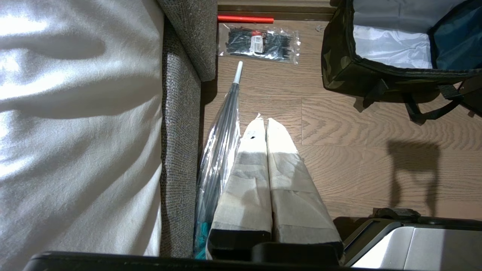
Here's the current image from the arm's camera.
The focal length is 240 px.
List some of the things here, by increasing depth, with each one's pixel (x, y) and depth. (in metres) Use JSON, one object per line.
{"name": "white bed sheet", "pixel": [81, 82], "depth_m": 0.168}
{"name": "clear plastic umbrella", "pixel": [217, 159], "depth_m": 0.625}
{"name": "camouflage cooler bag", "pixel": [373, 50], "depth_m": 0.683}
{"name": "black packaged item", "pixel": [271, 43], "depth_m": 0.698}
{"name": "red stick", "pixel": [220, 18], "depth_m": 0.705}

